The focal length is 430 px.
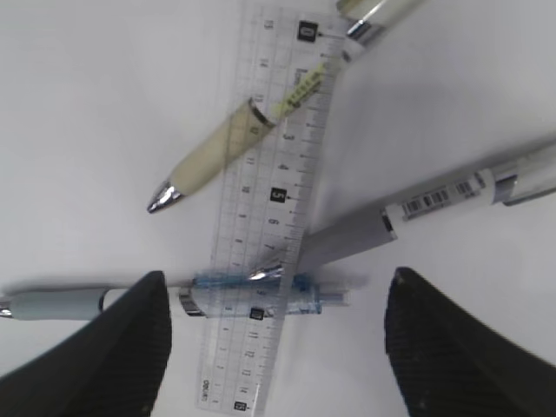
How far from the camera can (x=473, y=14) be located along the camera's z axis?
121 millimetres

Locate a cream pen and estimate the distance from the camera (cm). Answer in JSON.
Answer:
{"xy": [228, 148], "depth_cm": 13.3}

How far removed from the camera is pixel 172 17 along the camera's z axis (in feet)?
0.420

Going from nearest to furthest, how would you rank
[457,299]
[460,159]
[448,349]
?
1. [448,349]
2. [460,159]
3. [457,299]

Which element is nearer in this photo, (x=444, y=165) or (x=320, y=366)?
(x=444, y=165)

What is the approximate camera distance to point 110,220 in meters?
0.161

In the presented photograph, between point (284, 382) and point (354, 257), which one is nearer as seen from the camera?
point (354, 257)

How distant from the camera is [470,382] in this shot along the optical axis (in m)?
0.073

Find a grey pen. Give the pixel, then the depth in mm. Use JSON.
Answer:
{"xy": [408, 213], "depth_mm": 139}

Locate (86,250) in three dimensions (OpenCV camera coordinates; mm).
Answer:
(-76, 23, 168)

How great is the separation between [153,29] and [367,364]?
0.494ft

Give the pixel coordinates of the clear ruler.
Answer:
(277, 195)

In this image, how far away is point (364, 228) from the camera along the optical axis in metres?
0.142

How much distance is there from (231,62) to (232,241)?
59 mm

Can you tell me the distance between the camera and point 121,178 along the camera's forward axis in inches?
6.00

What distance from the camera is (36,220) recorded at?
0.164 m

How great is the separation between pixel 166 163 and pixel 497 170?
10.8 centimetres

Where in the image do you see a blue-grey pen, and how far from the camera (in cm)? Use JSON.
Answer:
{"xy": [78, 302], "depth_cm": 16.9}

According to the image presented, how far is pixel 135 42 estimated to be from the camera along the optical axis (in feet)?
0.433

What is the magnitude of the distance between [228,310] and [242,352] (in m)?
0.022

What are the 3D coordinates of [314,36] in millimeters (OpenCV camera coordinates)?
(9, -42, 114)
